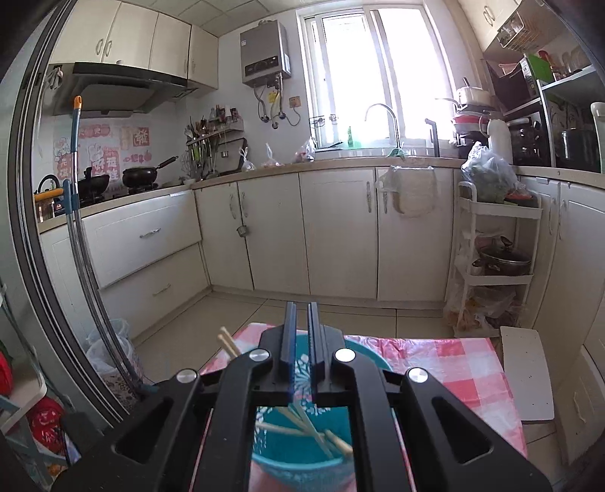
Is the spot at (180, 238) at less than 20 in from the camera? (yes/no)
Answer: No.
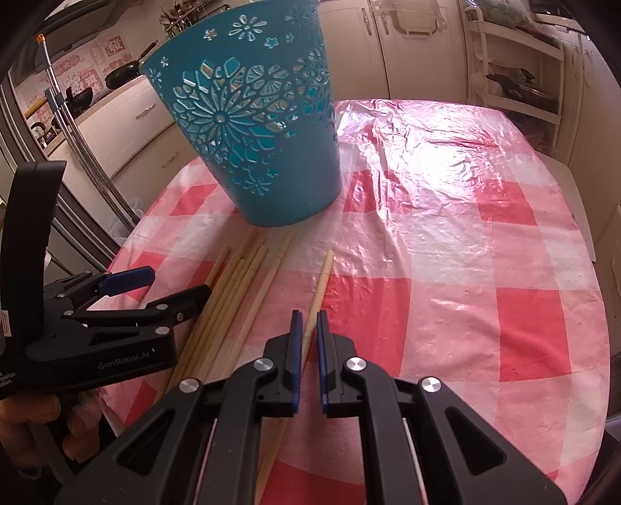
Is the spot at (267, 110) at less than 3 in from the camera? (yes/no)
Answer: No.
